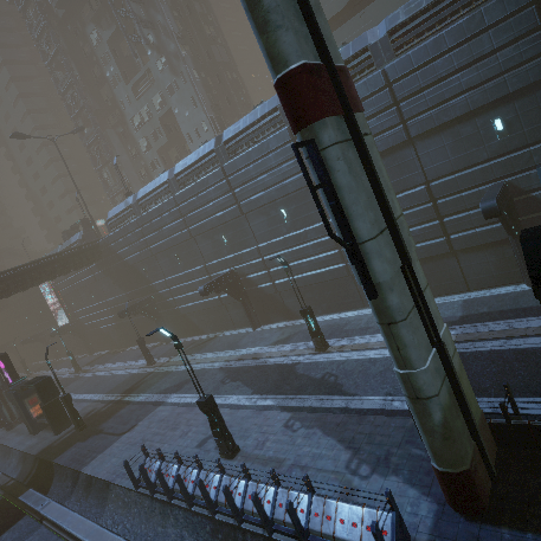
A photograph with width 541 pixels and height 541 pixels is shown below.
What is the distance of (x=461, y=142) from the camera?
56.6ft

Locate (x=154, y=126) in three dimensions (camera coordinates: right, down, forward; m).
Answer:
(-15.07, -18.80, 47.95)

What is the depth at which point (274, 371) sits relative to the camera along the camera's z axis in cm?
2043

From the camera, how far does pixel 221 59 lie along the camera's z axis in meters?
47.1

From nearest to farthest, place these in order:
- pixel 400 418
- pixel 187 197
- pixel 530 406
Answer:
pixel 530 406
pixel 400 418
pixel 187 197

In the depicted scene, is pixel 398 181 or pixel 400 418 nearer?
pixel 400 418

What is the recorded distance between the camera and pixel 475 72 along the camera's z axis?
51.7ft

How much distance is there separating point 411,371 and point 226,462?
9.27m

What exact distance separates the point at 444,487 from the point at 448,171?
46.2ft

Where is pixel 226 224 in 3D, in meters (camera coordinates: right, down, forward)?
(-3.24, -3.45, 27.61)

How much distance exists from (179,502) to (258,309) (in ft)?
54.6

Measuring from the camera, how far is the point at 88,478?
1819 centimetres

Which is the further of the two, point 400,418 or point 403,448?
point 400,418

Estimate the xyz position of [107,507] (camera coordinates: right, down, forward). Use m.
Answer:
(-6.88, 9.89, 16.32)

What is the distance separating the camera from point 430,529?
8812mm

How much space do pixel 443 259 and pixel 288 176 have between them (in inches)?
391

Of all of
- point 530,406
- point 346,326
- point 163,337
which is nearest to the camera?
point 530,406

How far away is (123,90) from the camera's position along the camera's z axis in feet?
160

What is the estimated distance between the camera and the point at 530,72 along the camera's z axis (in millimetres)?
14799

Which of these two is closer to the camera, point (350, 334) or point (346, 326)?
point (350, 334)

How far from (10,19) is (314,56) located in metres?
84.8

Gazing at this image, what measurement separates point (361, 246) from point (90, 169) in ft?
250

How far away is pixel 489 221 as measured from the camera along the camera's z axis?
17686mm
